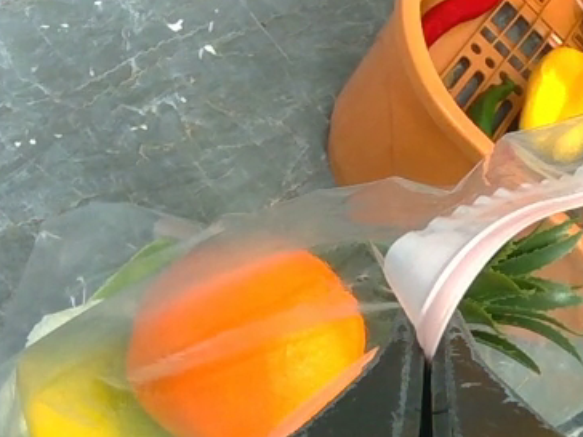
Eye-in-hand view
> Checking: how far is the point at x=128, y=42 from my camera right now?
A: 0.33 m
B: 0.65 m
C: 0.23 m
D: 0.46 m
D
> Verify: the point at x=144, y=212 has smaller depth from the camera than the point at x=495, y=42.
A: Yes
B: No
A
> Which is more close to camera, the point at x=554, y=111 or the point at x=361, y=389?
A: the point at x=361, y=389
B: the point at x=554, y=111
A
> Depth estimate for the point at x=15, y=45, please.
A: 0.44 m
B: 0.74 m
A
